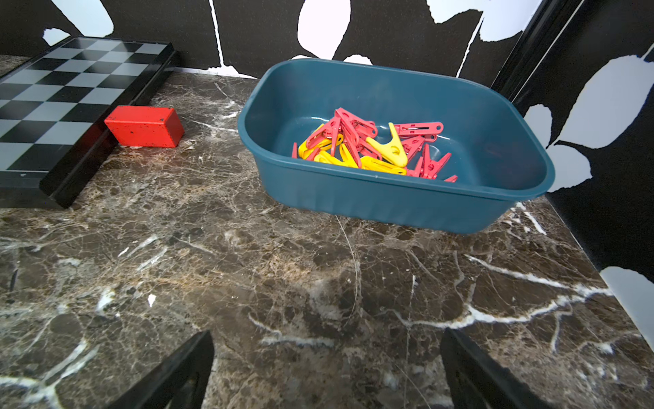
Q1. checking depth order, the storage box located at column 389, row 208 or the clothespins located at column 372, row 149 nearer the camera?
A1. I'd say the storage box.

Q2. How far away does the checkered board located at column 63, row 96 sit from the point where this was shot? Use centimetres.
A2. About 24.4 cm from the camera.

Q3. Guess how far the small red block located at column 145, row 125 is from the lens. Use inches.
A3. I'd estimate 9.2 in.

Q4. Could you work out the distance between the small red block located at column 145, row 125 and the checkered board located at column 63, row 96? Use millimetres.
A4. Looks like 101 mm.

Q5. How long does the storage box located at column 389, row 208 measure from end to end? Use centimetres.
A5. Roughly 24.4 cm.

